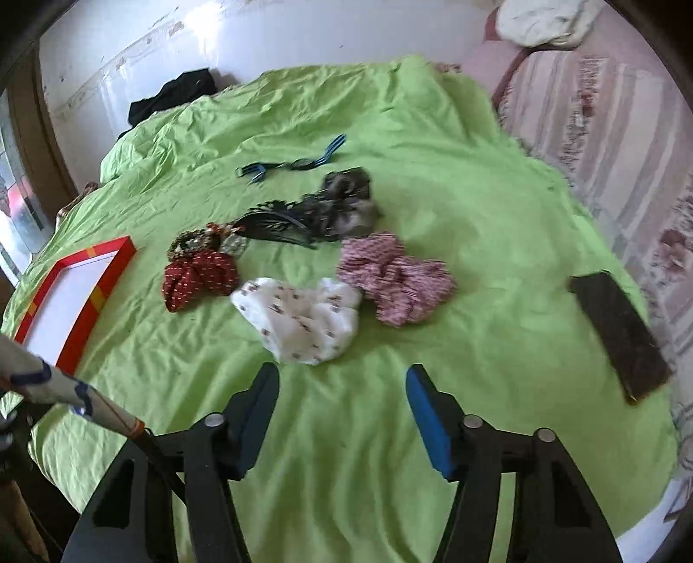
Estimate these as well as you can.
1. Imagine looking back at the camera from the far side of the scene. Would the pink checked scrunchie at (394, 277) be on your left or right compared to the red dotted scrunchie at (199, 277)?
Left
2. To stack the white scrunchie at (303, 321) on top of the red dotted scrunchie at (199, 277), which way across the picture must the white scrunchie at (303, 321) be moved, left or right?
Left
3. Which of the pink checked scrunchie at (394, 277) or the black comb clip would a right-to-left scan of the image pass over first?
The pink checked scrunchie
